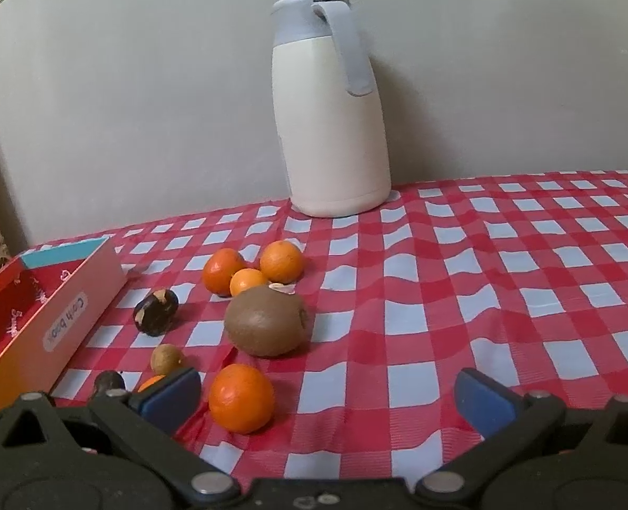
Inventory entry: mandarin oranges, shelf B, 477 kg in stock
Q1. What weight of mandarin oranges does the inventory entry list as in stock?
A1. The entry lists 477 kg of mandarin oranges in stock.

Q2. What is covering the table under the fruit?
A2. A red and white checked tablecloth is under the fruit.

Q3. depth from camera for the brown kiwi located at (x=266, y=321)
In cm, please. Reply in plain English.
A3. 24.9 cm or so.

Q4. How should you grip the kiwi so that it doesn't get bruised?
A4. Gently, with light pressure

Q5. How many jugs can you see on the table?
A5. Just one

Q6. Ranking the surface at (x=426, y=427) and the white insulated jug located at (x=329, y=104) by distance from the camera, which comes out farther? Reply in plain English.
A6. The white insulated jug located at (x=329, y=104) is further away.

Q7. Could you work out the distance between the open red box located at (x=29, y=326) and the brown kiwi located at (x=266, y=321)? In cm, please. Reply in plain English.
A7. Looks like 19.8 cm.

